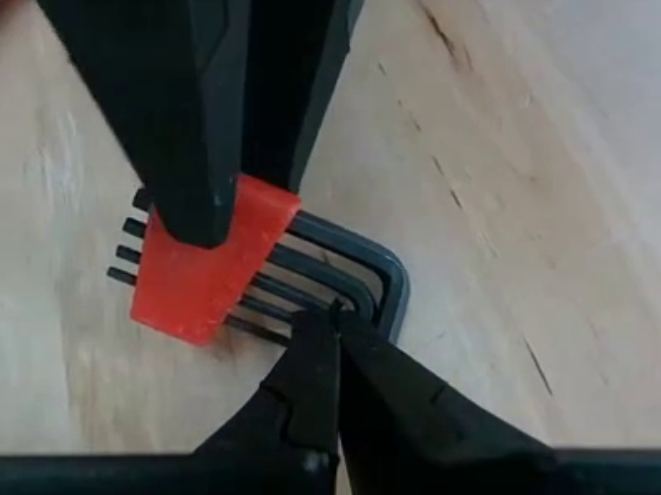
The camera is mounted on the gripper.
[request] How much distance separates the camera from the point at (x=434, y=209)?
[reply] About 10 centimetres.
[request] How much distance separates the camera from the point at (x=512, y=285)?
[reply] About 10 centimetres.
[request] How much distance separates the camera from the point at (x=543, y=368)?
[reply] About 9 centimetres.
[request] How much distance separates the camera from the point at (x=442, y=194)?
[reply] About 10 centimetres.
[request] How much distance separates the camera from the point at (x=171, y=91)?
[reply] About 6 centimetres.
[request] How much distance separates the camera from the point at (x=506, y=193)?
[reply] About 10 centimetres.
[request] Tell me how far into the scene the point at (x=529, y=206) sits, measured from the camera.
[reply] About 10 centimetres.
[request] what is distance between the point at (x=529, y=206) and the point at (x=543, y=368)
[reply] About 3 centimetres.
